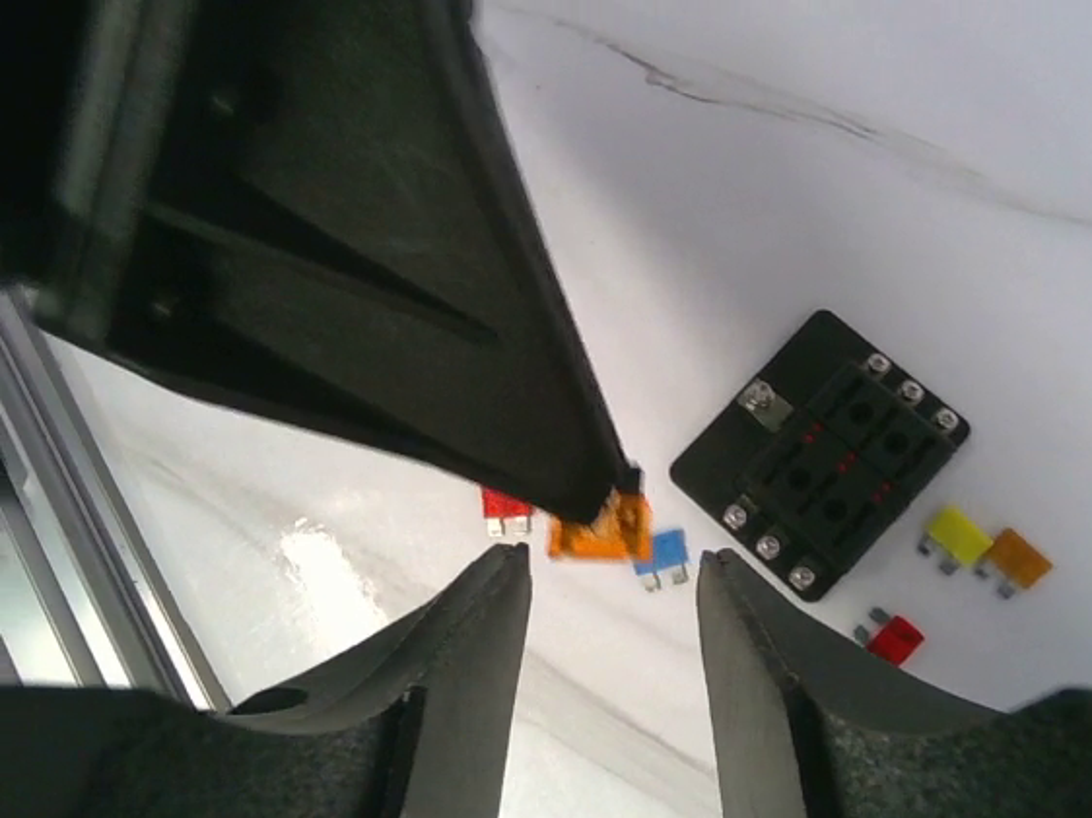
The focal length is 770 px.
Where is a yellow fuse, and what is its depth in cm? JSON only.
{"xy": [953, 533], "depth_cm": 26.1}
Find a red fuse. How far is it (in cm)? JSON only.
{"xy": [502, 515], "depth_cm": 28.2}
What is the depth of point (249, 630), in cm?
28.9
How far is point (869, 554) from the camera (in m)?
0.266
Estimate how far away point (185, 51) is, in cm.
9.4
